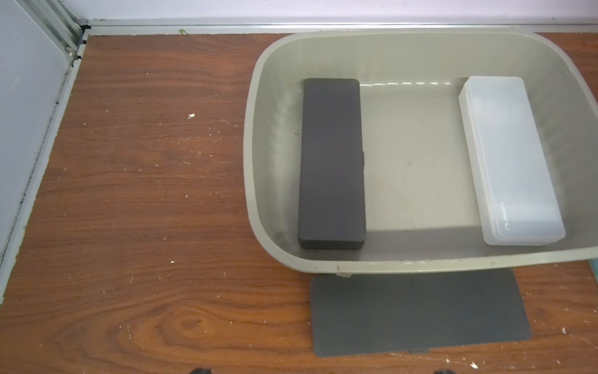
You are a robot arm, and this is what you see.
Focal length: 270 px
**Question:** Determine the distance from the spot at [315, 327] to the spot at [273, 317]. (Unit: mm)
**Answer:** 49 mm.

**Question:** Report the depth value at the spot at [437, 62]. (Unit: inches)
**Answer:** 13.2 in.

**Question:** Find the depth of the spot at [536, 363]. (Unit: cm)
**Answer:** 22.2 cm.

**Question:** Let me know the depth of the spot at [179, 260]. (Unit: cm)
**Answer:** 28.8 cm.

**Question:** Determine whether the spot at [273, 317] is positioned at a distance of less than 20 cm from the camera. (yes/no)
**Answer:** No.

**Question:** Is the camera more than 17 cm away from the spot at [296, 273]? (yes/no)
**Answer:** Yes.

